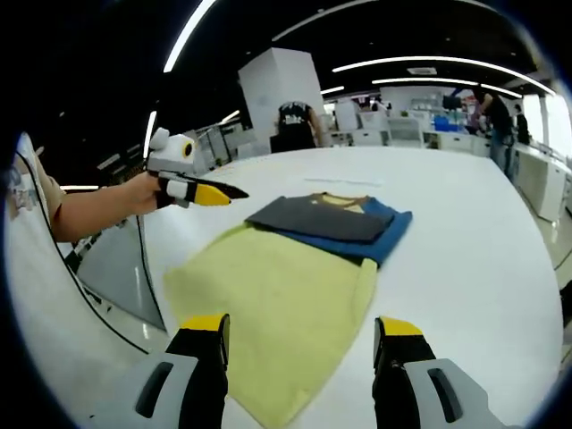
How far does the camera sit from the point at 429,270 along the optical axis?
198mm

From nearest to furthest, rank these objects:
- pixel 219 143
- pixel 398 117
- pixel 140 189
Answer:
pixel 140 189 → pixel 398 117 → pixel 219 143

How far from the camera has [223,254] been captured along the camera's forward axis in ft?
1.16

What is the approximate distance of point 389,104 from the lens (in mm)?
4413

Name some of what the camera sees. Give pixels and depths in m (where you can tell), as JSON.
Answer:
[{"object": "white table", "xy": [482, 268]}, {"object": "white pillar", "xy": [282, 98], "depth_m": 2.665}]

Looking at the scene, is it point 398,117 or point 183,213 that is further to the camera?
point 398,117

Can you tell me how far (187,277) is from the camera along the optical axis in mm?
317

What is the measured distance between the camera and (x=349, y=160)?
764mm

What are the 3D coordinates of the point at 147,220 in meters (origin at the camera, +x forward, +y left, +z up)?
(0.889, 0.895, 0.042)

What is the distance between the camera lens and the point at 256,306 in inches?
8.96

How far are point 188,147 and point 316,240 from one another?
0.27 metres

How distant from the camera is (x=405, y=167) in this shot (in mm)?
550

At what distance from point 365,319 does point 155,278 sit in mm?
442

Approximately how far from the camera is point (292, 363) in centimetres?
15.1

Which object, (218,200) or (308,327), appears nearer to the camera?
(308,327)

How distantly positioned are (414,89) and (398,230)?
6.41 m

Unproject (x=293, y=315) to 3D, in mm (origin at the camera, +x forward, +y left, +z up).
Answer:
(201, 2, -102)

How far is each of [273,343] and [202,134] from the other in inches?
219.28
